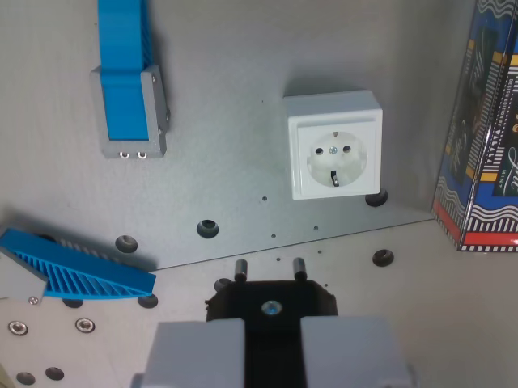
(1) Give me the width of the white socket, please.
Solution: The white socket: about 59 millimeters.
